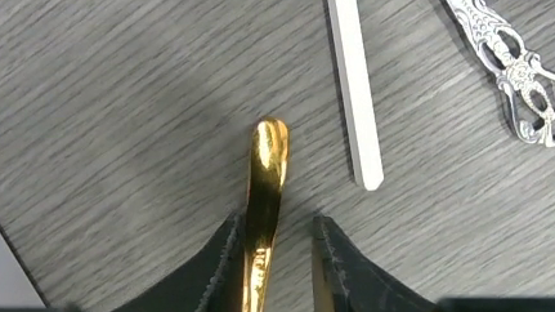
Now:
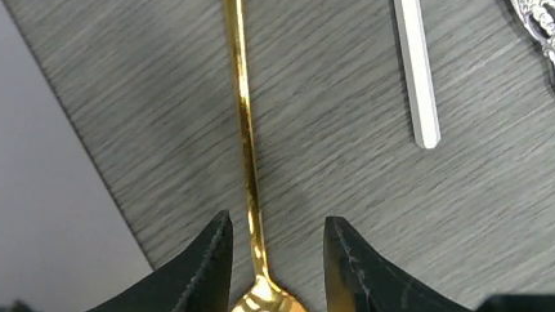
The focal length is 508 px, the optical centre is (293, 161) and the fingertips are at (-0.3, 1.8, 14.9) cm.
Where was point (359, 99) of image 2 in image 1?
[293, 133]
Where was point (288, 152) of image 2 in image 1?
[211, 192]
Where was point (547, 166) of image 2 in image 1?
[501, 209]
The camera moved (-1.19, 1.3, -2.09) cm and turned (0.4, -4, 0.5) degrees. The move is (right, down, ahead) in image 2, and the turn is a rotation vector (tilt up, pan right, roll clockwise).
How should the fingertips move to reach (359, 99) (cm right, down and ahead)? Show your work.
Same point in image 1: (293, 133)
Lens distortion: small
Corrected for the turn = (293, 133) rotated by (-0.4, 4, -0.5) degrees = (328, 136)
Disparity in y = 136 - 99 = 37 px
Pixels from centre = 136 - 161 = -25 px
Depth = (focal length * move down - pixels from centre * move ahead) / disparity = (508 * 1.3 - (-25) * (-2.09)) / 37 = (660.4 - 52.25) / 37 = 608.15 / 37 = 16.4 cm
Right of the camera = (x - centre x) * depth / focal length = (359 - 293) * 16.4 / 508 = 2.1 cm
Down from the camera = (y - centre y) * depth / focal length = (99 - 161) * 16.4 / 508 = -2.0 cm
Offset = (right, down, depth) - fingertips = (2.1, -2.0, 16.4) - (-0.3, 1.8, 14.9) = (2.4, -3.8, 1.5) cm
Would closing now pinch that exact spot? no
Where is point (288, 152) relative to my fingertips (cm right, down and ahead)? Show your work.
Same point in image 1: (211, 192)
Lens distortion: small
Corrected for the turn = (211, 192) rotated by (-0.4, 4, -0.5) degrees = (247, 196)
Disparity in y = 196 - 152 = 44 px
Pixels from centre = 196 - 161 = 35 px
Depth = (focal length * move down - pixels from centre * move ahead) / disparity = (508 * 1.3 - 35 * (-2.09)) / 44 = (660.4 - (-73.15)) / 44 = 733.55 / 44 = 16.7 cm
Right of the camera = (x - centre x) * depth / focal length = (288 - 293) * 16.7 / 508 = -0.2 cm
Down from the camera = (y - centre y) * depth / focal length = (152 - 161) * 16.7 / 508 = -0.3 cm
Offset = (right, down, depth) - fingertips = (-0.2, -0.3, 16.7) - (-0.3, 1.8, 14.9) = (0.1, -2.1, 1.8) cm
Would closing now pinch that exact spot? no
